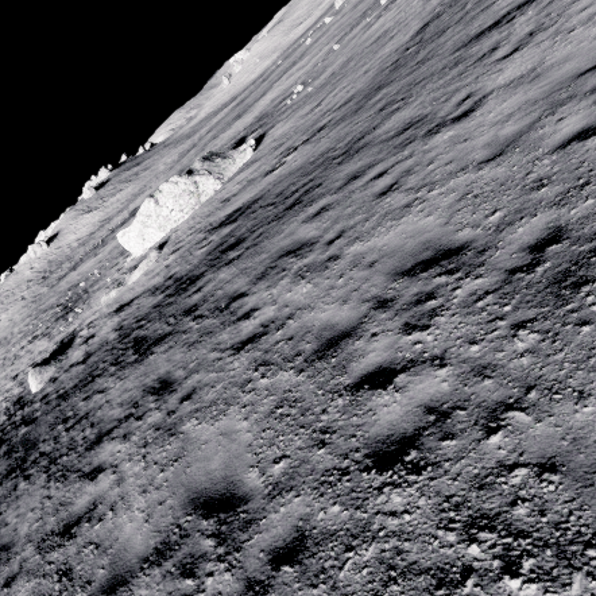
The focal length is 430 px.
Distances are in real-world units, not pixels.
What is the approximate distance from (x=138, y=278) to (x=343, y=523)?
1833cm

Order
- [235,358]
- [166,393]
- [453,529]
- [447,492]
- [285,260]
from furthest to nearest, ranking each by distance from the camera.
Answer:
[285,260]
[166,393]
[235,358]
[447,492]
[453,529]

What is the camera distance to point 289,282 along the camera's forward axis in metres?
8.45

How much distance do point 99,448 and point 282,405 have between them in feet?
16.1

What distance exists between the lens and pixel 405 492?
3.73 m

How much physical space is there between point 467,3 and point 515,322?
14.8 metres

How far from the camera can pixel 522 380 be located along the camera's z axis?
12.7 ft

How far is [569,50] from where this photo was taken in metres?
7.97

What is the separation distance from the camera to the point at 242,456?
5421 millimetres

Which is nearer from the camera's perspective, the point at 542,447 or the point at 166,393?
the point at 542,447

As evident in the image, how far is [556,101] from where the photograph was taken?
7.03 metres

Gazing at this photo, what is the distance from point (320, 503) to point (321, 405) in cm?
127

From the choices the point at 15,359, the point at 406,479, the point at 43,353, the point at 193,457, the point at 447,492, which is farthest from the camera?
the point at 15,359

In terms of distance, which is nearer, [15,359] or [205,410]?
[205,410]

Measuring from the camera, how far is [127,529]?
226 inches

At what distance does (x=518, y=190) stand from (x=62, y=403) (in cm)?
1283

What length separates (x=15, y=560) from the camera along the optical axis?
6.97 meters

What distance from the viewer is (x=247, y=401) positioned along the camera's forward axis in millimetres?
6280

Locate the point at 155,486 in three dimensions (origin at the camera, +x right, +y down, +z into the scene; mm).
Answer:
(-2114, 2769, 6096)

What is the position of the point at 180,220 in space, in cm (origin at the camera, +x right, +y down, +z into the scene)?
(-671, -431, 2352)

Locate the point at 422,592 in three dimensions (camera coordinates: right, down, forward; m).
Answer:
(0.83, 2.03, 3.08)

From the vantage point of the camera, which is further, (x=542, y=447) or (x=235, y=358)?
(x=235, y=358)

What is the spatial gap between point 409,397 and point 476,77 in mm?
8378
